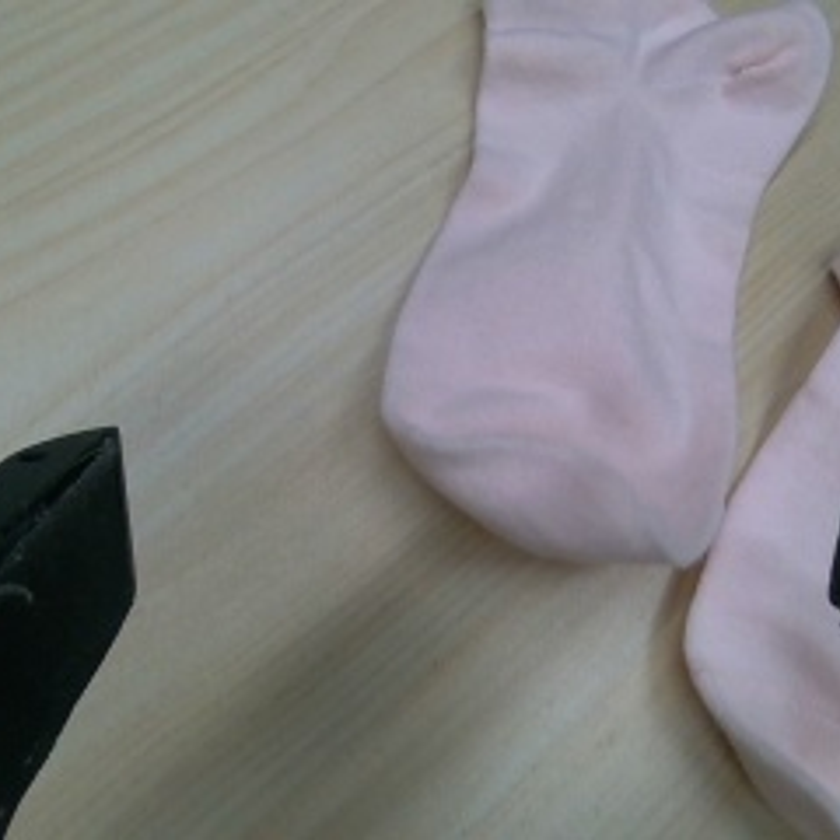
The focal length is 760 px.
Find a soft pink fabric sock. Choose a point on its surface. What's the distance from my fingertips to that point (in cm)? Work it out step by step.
Where the fingertips would meet: pixel (478, 470), depth ≈ 11.4 cm
Soft pink fabric sock: pixel (558, 411), depth ≈ 17.3 cm
Ahead = object depth − fingertip depth = 17.3 − 11.4 = 5.9 cm
Right of the fingertips ≈ 2.3 cm
Down from the fingertips ≈ -1.0 cm
Straight-line distance = √(ahead² + right² + down²) = √(5.9² + 2.3² + (-1.0)²) = 6.4 cm
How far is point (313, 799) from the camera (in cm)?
14.3
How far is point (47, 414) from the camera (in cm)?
15.7
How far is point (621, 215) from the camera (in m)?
0.186
